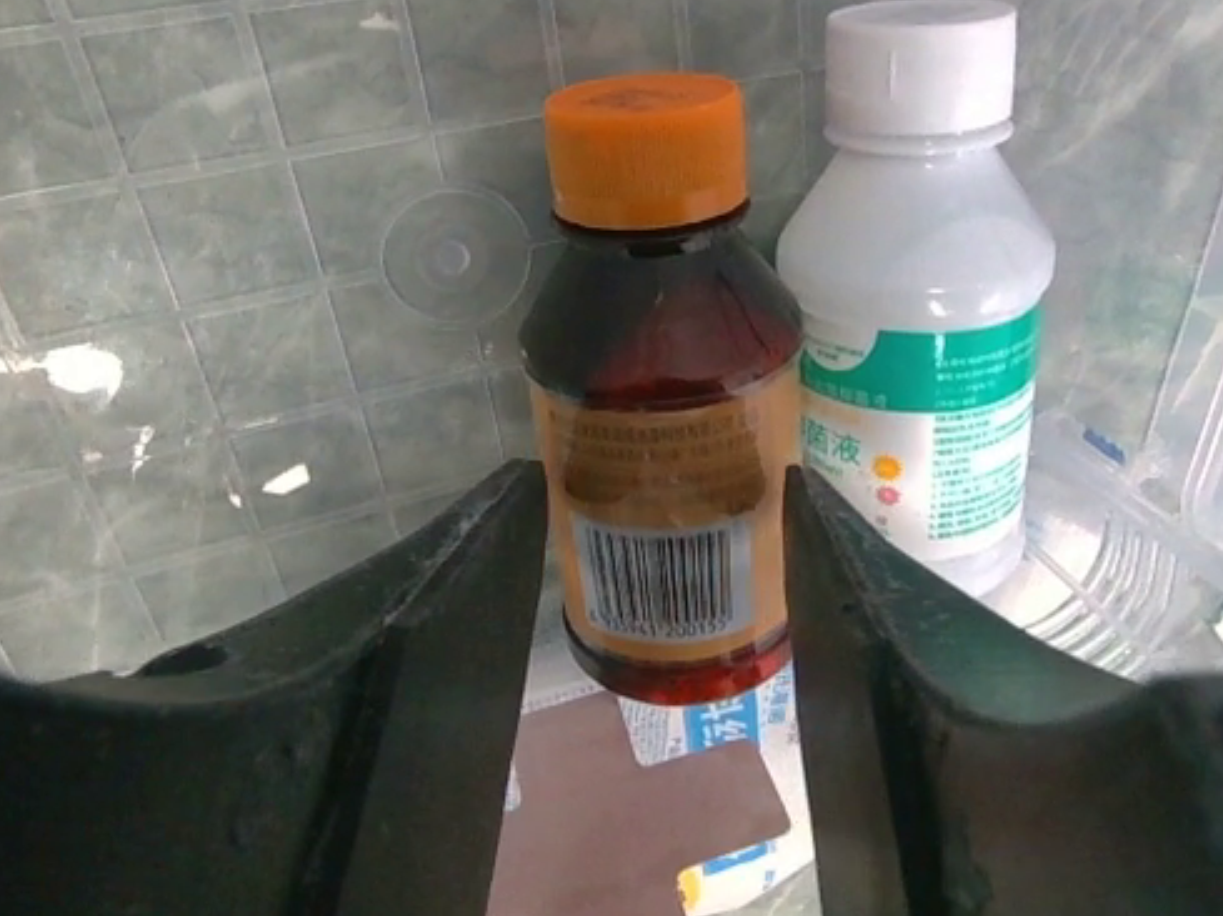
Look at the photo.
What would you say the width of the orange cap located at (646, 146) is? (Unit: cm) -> Looks like 2.7 cm.
